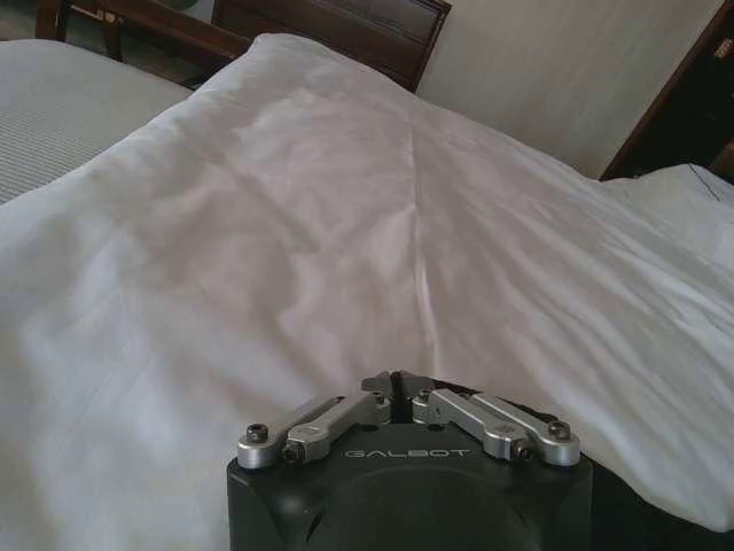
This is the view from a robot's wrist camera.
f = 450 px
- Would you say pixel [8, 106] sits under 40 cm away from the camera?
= No.
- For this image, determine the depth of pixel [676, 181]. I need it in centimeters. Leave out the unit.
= 115.5
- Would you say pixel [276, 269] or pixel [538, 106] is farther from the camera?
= pixel [538, 106]
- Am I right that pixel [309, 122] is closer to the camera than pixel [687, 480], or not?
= No.
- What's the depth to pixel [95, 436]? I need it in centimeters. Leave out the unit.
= 18.5
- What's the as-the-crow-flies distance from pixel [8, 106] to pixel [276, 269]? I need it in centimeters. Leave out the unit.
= 68.2
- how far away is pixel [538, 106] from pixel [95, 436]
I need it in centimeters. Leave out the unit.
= 336.5
